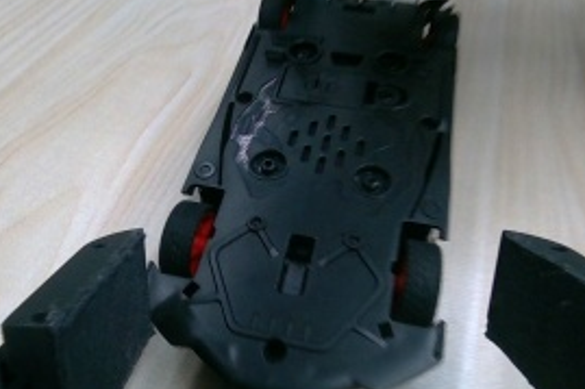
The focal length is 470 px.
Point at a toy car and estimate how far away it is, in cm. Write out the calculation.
Pixel: (296, 279)
Opposite edges: (183, 187), (446, 199)
Size in pixels = sqrt((446 - 183)**2 + (199 - 187)**2) = 263 px
Actual size ~ 5.9 cm
Distance = focal length * actual size / size in pixels = 470 * 5.9 / 263 = 10.5 cm
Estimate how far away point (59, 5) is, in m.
0.22
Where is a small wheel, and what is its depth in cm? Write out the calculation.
Pixel: (190, 222)
Opposite edges: (174, 273), (197, 203)
Size in pixels = sqrt((197 - 174)**2 + (273 - 203)**2) = 74 px
Actual size ~ 1.6 cm
Distance = focal length * actual size / size in pixels = 470 * 1.6 / 74 = 10.2 cm
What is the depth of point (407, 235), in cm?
10.4
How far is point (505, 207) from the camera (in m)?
0.16
